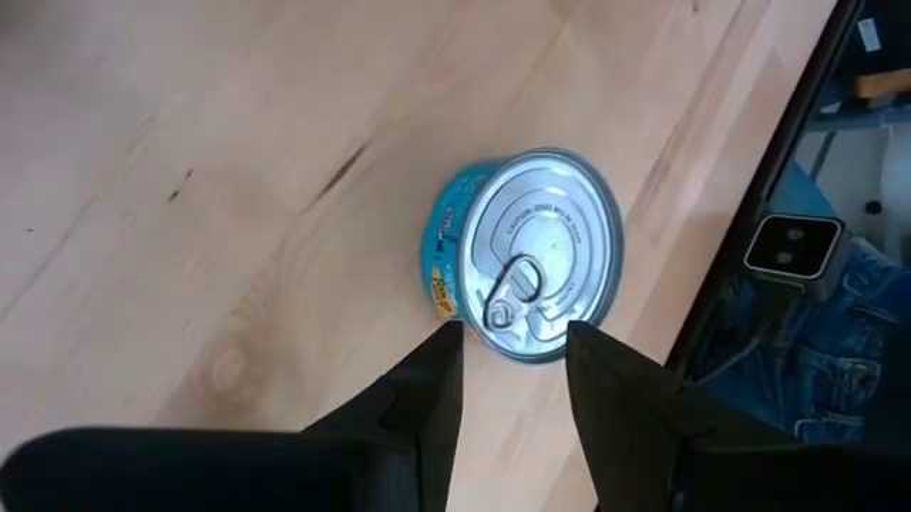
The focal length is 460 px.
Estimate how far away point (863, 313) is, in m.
0.57
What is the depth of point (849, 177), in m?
2.29
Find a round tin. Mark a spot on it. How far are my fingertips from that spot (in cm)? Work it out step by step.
Where the fingertips would meet: pixel (502, 341), depth: about 11.0 cm
Round tin: pixel (523, 235), depth: about 17.8 cm
Ahead = object depth - fingertip depth = 17.8 - 11.0 = 6.8 cm
Right of the fingertips: about 1.4 cm
Down from the fingertips: about -2.9 cm
Straight-line distance = sqrt(ahead^2 + right^2 + down^2) = sqrt(6.8^2 + 1.4^2 + (-2.9)^2) = 7.5 cm
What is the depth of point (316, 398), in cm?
17.5
